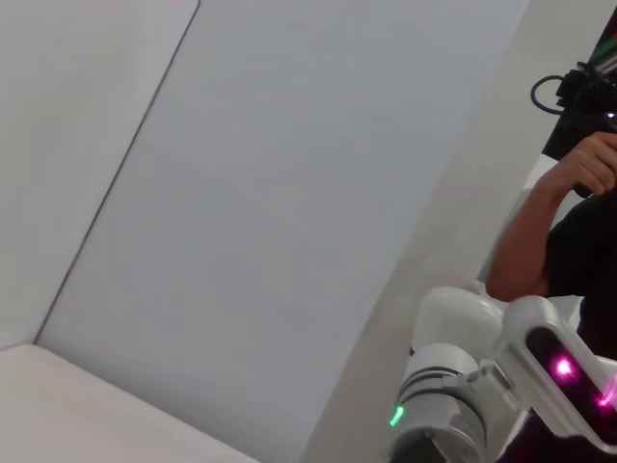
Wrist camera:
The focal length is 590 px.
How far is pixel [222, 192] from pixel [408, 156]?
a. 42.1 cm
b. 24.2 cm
b
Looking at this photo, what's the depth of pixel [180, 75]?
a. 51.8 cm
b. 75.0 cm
b
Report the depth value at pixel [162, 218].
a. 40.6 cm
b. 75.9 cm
b
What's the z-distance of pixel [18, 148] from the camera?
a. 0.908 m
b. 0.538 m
b
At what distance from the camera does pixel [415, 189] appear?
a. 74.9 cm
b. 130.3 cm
a
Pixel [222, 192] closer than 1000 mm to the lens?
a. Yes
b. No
a
